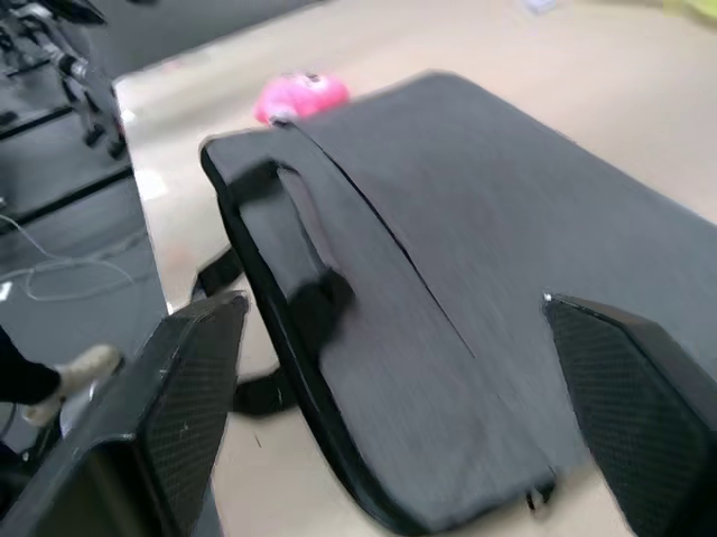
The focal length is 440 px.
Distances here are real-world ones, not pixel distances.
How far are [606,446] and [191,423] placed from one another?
0.07m

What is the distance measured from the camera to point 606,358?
7.9cm

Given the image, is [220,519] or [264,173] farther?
[264,173]

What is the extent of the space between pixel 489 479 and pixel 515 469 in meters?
0.01

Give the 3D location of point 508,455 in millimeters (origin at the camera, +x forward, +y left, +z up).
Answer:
(187, -63, -82)

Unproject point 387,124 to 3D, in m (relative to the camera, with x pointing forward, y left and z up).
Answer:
(0.385, -0.023, 0.124)

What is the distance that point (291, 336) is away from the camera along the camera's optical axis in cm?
25.0

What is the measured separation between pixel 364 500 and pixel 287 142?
0.29 m

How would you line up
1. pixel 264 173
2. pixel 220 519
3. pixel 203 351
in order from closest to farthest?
pixel 203 351, pixel 220 519, pixel 264 173

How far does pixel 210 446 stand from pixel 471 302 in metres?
0.18

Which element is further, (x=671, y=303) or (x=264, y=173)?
(x=264, y=173)

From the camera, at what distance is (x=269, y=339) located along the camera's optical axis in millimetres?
292

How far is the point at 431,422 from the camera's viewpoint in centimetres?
20.2

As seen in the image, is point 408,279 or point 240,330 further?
point 408,279

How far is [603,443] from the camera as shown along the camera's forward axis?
0.08 meters

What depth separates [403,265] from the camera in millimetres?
266

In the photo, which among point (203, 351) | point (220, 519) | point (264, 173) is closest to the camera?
point (203, 351)

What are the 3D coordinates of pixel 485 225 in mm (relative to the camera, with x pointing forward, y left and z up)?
(279, -79, 26)

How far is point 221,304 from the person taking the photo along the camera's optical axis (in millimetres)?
91

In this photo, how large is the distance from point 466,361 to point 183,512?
0.561ft

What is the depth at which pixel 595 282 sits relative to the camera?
24.2cm

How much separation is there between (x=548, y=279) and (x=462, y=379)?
81 millimetres

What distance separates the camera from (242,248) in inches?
12.28
